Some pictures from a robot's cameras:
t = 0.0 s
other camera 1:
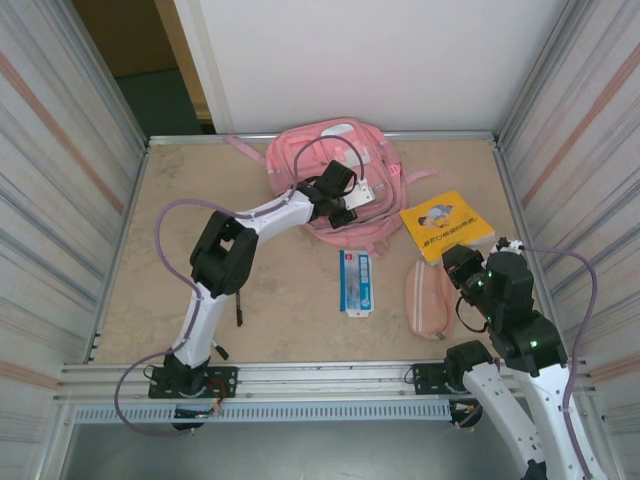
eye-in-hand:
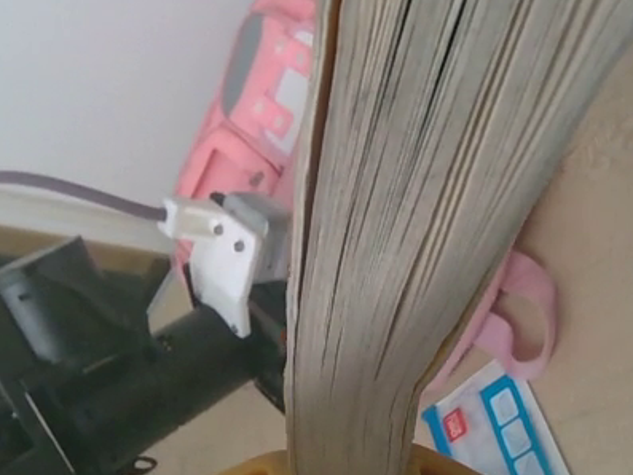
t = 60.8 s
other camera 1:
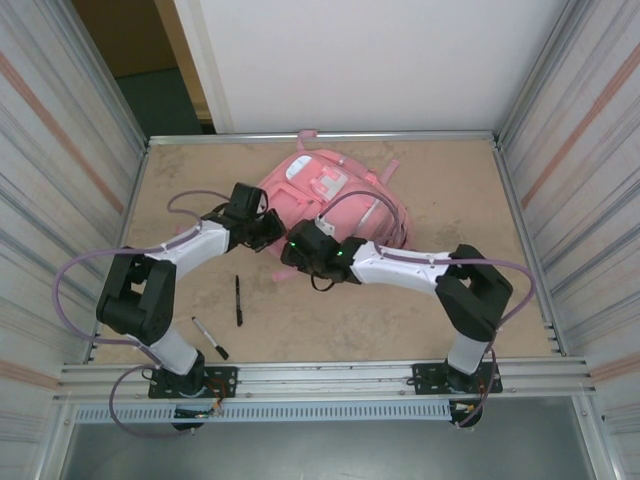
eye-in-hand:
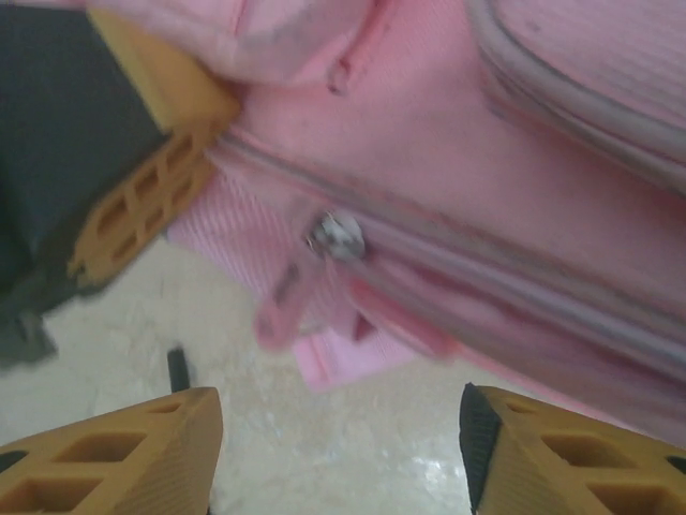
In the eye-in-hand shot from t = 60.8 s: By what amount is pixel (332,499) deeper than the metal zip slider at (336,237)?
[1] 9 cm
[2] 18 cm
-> 1
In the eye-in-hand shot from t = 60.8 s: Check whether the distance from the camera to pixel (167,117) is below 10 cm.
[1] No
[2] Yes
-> 2
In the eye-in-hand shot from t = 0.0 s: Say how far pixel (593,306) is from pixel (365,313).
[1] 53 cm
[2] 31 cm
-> 2
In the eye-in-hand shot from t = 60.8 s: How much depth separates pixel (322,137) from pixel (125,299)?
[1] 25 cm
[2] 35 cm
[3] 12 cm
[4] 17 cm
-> 4
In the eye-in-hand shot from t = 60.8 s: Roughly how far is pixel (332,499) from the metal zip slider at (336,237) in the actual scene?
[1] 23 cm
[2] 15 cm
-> 2
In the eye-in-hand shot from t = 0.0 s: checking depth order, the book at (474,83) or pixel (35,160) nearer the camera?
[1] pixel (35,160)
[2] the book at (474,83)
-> 2
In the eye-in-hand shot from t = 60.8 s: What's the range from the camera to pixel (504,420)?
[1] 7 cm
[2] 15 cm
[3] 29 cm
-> 1
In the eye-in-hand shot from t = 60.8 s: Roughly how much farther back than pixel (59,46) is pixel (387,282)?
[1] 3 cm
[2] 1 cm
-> 1
